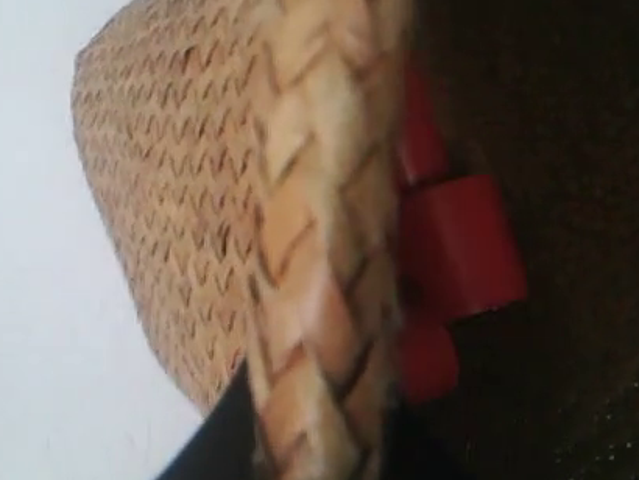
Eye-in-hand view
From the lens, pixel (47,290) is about 17.5 inches away.
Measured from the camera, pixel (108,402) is 16.8 inches away.
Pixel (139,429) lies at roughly 16.7 inches from the camera.
